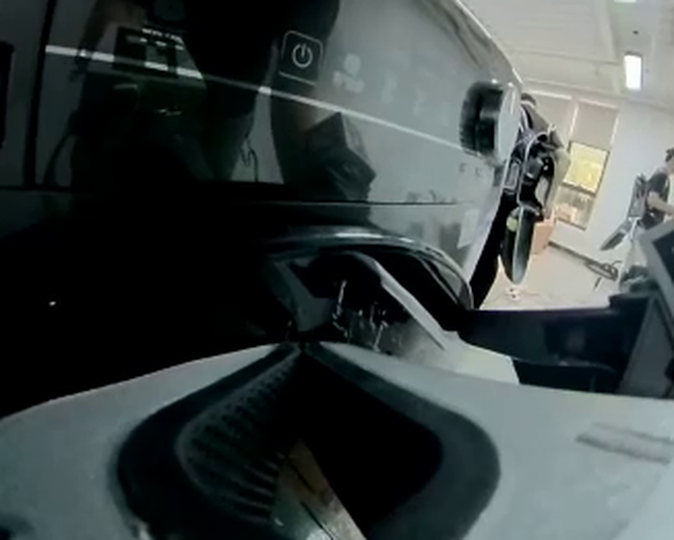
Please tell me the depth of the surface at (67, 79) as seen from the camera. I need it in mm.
67
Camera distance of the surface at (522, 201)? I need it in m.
1.624
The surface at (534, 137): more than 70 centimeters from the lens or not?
yes
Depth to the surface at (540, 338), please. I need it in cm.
16.3
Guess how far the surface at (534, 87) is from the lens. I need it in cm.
436.6
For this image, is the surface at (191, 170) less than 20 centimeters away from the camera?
yes
